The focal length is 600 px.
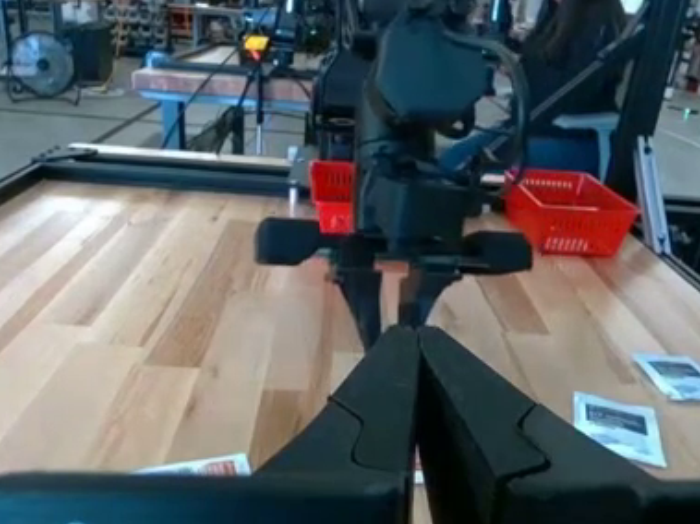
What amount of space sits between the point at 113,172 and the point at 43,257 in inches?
9.50

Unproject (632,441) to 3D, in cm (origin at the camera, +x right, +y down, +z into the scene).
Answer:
(17.6, 11.2, 36.5)

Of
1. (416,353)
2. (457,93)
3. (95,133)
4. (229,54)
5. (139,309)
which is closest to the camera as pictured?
(416,353)

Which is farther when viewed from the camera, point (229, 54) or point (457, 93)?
point (229, 54)

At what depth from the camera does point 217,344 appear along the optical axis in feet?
1.45

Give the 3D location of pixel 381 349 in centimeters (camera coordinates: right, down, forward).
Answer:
(0.5, 1.4, 9.3)

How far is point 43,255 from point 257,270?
0.659ft

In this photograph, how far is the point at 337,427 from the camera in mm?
67

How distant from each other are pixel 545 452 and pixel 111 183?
79.0 centimetres

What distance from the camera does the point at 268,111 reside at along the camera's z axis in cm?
170.2

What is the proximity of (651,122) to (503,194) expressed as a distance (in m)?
0.20

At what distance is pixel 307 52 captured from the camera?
172.0 cm

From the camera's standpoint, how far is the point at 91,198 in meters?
0.71

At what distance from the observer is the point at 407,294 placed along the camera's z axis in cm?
40.0

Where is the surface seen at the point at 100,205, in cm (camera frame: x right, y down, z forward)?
(-28.7, -6.5, 69.6)

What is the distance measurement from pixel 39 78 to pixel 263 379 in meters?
4.34

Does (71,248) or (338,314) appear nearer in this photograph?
(338,314)

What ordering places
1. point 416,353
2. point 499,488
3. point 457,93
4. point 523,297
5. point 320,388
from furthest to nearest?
point 523,297
point 320,388
point 457,93
point 416,353
point 499,488

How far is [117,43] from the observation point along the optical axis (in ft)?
13.68

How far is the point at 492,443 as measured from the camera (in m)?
0.07

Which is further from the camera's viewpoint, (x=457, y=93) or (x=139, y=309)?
(x=139, y=309)

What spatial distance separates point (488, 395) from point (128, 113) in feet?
14.50

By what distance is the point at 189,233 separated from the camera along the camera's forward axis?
63.8 cm
